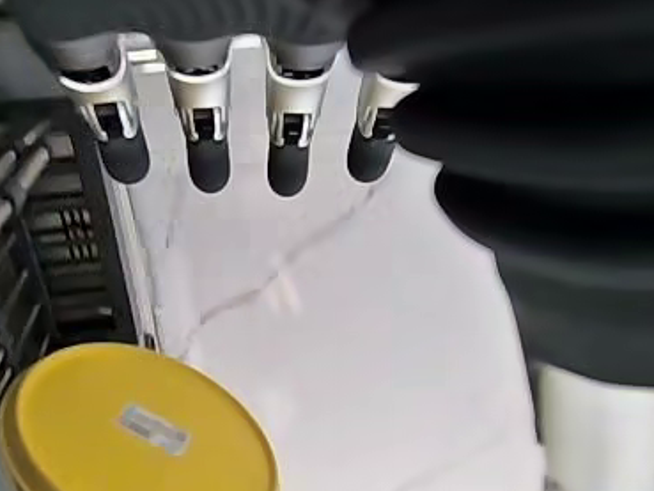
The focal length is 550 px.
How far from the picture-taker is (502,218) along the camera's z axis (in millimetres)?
69

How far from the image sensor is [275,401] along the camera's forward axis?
720mm

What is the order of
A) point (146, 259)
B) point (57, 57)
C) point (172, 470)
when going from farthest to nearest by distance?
point (146, 259) > point (172, 470) > point (57, 57)

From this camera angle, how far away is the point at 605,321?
0.068 m

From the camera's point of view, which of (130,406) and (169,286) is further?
(169,286)

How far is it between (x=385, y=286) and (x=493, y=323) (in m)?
0.164

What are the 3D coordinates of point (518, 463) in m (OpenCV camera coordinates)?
(0.291, 0.334, 0.854)

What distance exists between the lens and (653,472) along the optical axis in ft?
0.260

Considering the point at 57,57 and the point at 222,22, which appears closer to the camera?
the point at 222,22

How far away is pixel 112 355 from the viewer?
1.227 ft

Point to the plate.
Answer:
(139, 467)

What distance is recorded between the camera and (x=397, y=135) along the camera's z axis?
0.078 metres

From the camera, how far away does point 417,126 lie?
71 millimetres

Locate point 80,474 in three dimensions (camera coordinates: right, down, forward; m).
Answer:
(-0.130, 0.121, 0.280)

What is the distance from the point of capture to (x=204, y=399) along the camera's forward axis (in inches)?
14.96

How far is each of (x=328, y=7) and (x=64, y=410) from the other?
12.29 inches

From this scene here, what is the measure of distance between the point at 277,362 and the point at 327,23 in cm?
64.9

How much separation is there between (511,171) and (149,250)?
580mm
